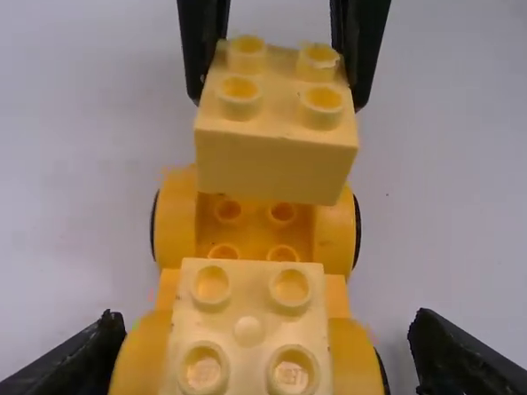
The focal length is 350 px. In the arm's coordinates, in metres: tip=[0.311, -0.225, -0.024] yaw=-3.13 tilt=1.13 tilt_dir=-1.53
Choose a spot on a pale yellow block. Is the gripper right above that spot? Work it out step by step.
Pale yellow block: at (248, 330)
Spot straight below the gripper: (262, 331)
Error right in the picture: about -0.001 m
Error up in the picture: about -0.008 m
Picture right, in the arm's axes = (cos(yaw), sin(yaw)) = (cos(-3.13), sin(-3.13)) = (-1.000, -0.012)
Picture up, in the arm's axes = (-sin(yaw), cos(yaw)) = (0.012, -1.000)
Move = error right * picture right + error up * picture up = -0.001 * (-1.000, -0.012) + (-0.008) * (0.012, -1.000) = (0.001, 0.008) m
New position = tip + move = (0.311, -0.225) + (0.001, 0.008) = (0.312, -0.217) m
Length of the move = sqrt(0.001^2 + 0.008^2) = 0.008 m
Lined up (within 0.02 m)? 0.008 < 0.02, so yes
